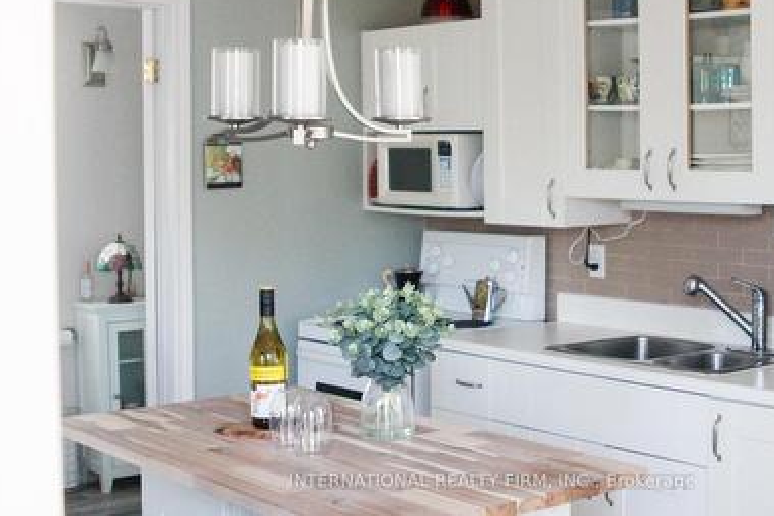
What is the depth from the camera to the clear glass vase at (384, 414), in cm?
331.8
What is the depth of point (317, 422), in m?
3.234
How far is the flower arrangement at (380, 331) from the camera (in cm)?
325.8
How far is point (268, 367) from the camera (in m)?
3.418
